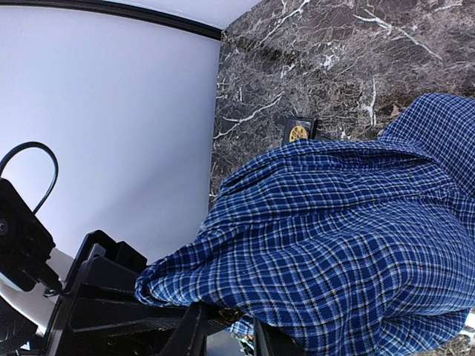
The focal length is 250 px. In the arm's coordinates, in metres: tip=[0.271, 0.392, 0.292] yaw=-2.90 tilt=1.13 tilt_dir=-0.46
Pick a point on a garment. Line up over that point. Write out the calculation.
Garment: at (338, 242)
Where the gripper would land: (231, 307)
Error right in the picture ≈ 0.026 m
Error up in the picture ≈ 0.026 m
Picture right, in the arm's axes = (cos(yaw), sin(yaw)) = (cos(-2.90), sin(-2.90)) = (-0.971, -0.239)
Picture up, in the arm's axes = (-sin(yaw), cos(yaw)) = (0.239, -0.971)
Move = error right × picture right + error up × picture up = 0.026 × (-0.971, -0.239) + 0.026 × (0.239, -0.971) = (-0.019, -0.031) m
Target = tip + move = (0.271, 0.392) + (-0.019, -0.031) = (0.252, 0.361) m
Length of the move = √((-0.019)² + (-0.031)²) = 0.036 m
Already lined up (within 0.02 m)? 0.036 ≥ 0.02, so no
